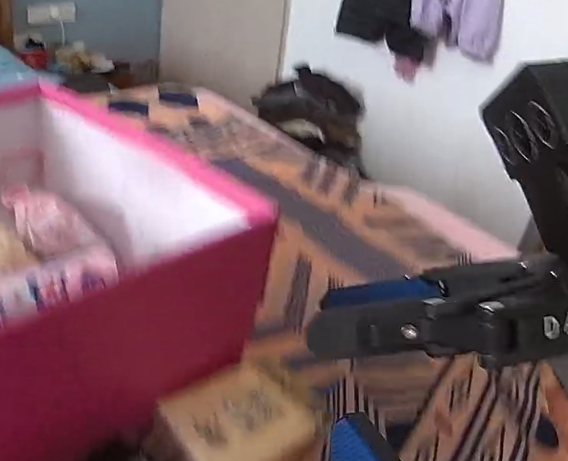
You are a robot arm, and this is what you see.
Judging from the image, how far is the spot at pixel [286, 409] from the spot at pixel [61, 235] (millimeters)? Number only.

167

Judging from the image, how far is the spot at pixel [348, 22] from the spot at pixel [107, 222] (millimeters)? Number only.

1570

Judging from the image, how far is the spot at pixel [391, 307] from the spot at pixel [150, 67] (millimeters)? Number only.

2496

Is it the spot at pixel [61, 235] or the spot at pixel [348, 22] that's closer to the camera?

spot at pixel [61, 235]

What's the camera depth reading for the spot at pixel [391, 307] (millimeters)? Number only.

170

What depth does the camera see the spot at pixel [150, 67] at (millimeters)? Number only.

2375

